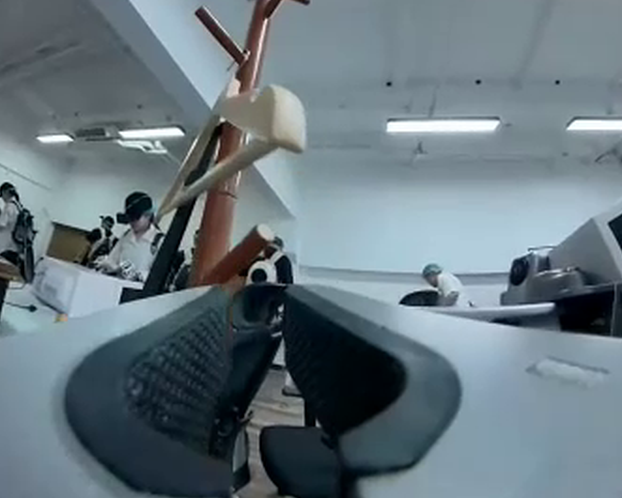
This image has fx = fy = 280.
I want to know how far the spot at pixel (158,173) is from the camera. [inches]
175.8 in
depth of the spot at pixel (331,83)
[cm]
286.3 cm
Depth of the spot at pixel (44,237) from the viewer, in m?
4.632 m
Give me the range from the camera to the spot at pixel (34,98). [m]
2.940 m
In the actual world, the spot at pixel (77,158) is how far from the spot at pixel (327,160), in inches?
214.5 in
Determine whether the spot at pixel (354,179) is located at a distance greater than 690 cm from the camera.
no
